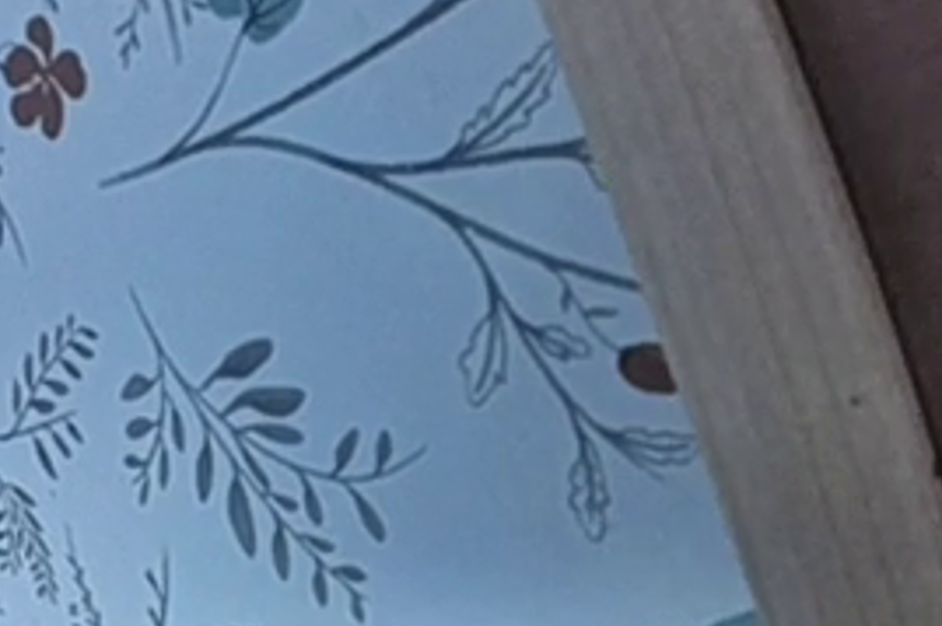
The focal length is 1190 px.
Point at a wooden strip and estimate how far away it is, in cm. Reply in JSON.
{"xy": [688, 82], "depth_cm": 9.0}
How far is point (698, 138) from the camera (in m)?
0.09
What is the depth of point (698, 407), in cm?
9.7
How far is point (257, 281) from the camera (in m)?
0.15
